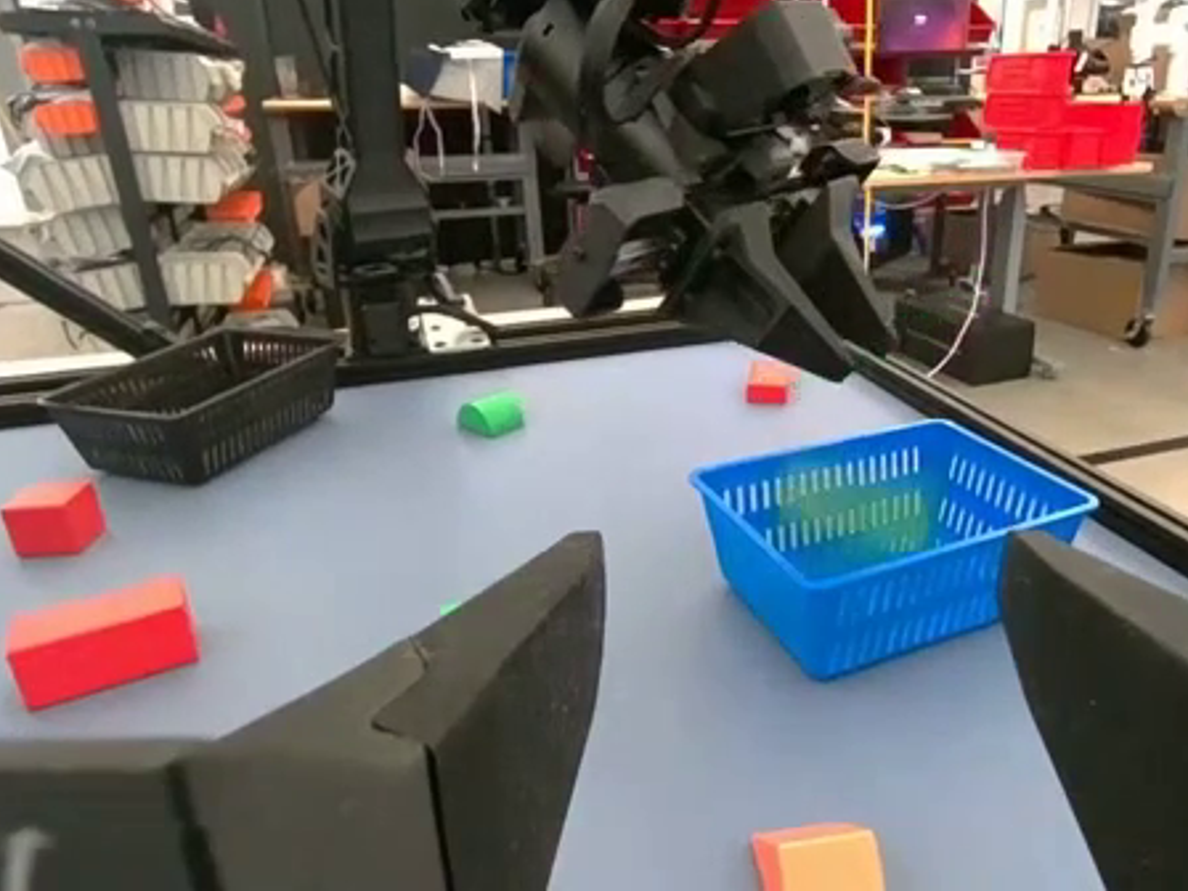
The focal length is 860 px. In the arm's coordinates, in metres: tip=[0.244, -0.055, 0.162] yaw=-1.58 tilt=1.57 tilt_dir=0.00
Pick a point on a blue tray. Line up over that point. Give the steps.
Blue tray: pixel (865, 523)
Spot straight below the gripper: below the image
Gap right in the image: about 0.058 m
Gap up in the image: about 0.300 m
Image right, in the arm's axes = (cos(yaw), sin(yaw)) = (cos(-1.58), sin(-1.58)) = (-0.009, -1.000)
Image up, in the arm's axes = (-sin(yaw), cos(yaw)) = (1.000, -0.009)
Move = gap right * image right + gap up * image up = 0.058 * (-0.009, -1.000) + 0.300 * (1.000, -0.009) = (0.299, -0.061) m
Target = tip + move = (0.244, -0.055) + (0.299, -0.061) = (0.543, -0.116) m
Length of the move = sqrt(0.299^2 + (-0.061)^2) = 0.305 m
Lined up before moving (within 0.02 m)? 0.305 >= 0.02, so no
